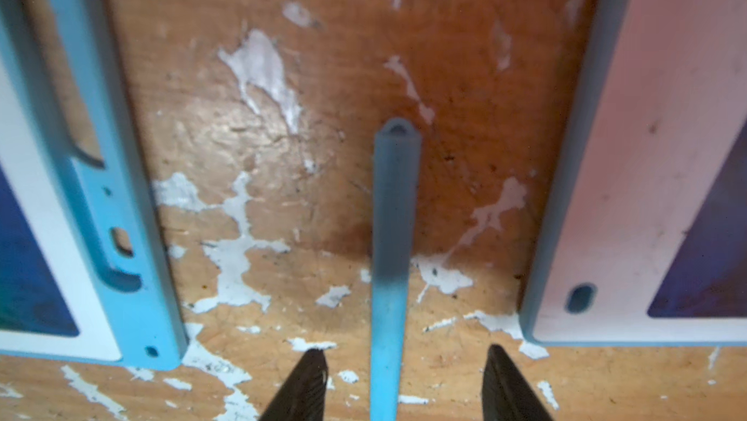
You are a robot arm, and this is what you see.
side-to-side offset of the light blue stylus from fingertips
=> left 0.003 m
